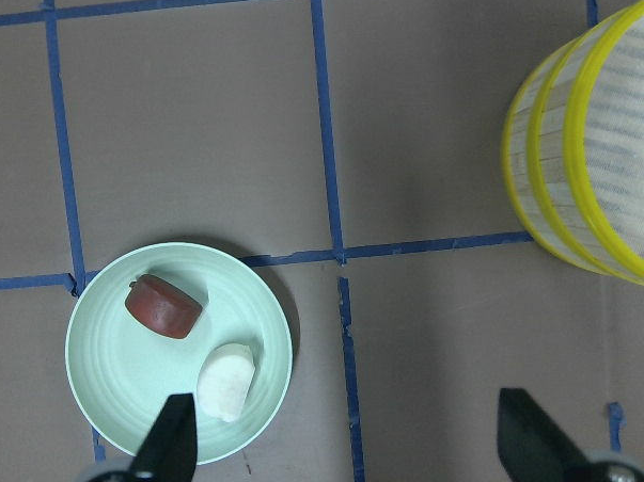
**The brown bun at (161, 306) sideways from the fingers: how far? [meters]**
Left 0.135 meters.

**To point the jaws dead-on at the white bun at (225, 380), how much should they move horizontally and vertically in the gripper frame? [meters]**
Left 0.082 meters; down 0.101 meters.

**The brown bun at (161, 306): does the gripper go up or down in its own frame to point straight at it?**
Down.

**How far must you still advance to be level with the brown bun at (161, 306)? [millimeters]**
251 millimeters.

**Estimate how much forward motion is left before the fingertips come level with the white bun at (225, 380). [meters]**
0.249 meters.

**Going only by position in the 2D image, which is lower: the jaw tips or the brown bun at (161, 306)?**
The jaw tips.

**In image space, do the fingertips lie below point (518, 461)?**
No.

